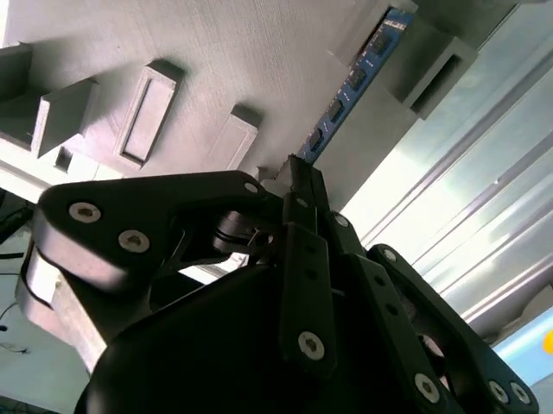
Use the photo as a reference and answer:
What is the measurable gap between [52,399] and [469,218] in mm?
2205

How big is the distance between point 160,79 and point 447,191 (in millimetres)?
181

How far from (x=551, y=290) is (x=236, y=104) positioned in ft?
0.819

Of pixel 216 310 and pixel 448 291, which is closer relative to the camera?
pixel 216 310

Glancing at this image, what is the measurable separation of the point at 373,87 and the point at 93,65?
147 millimetres

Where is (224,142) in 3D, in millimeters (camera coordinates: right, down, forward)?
(-28, -34, 187)

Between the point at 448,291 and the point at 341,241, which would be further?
the point at 448,291

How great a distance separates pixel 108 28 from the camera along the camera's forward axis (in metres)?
0.167

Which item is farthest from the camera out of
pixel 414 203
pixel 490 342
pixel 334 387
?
pixel 490 342

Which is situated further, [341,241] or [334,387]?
[341,241]

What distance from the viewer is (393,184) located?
215 millimetres

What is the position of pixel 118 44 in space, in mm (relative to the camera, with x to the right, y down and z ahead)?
(-79, -81, 171)

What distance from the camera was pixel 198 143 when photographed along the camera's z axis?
0.199 metres

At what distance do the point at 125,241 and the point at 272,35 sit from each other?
0.134 metres

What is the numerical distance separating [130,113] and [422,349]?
16.8 cm

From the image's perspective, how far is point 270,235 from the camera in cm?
11.2

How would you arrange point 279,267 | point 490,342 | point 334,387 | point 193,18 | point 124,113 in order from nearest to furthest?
point 334,387, point 279,267, point 193,18, point 124,113, point 490,342

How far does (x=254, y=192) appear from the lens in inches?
4.63

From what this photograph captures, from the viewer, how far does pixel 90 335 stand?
0.067 metres

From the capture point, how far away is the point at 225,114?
189 mm

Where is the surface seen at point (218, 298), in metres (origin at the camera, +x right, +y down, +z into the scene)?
(-0.013, 0.021, 0.075)

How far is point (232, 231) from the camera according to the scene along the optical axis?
111mm

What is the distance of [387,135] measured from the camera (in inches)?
7.62
